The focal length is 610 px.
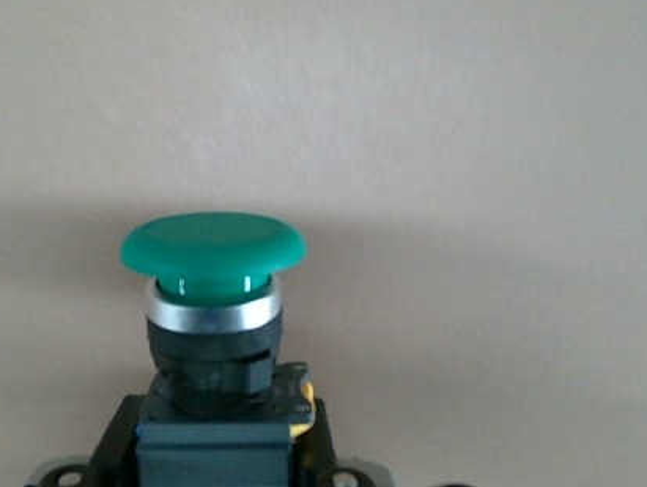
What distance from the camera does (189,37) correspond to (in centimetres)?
21.8

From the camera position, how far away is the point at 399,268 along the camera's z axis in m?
0.237

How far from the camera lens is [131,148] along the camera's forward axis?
22.1cm

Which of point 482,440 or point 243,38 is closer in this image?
point 243,38

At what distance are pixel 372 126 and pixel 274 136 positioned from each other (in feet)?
0.120

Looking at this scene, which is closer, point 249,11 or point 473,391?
point 249,11

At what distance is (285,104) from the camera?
225 mm

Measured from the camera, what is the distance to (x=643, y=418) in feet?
0.833

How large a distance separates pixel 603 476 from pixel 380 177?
0.149 metres

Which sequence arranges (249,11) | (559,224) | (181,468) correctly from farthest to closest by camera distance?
(559,224) → (249,11) → (181,468)

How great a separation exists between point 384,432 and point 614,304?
10.2 cm

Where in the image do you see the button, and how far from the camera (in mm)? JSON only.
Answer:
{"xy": [211, 248], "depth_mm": 132}

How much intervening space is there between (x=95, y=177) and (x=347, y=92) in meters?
0.100

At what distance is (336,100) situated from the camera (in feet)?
0.743

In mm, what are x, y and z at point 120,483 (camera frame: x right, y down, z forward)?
(-43, 50, 126)

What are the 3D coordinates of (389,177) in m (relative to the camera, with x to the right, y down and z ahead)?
(0.024, -0.025, 0.232)

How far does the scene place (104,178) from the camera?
0.222m

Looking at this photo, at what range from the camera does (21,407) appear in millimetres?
230
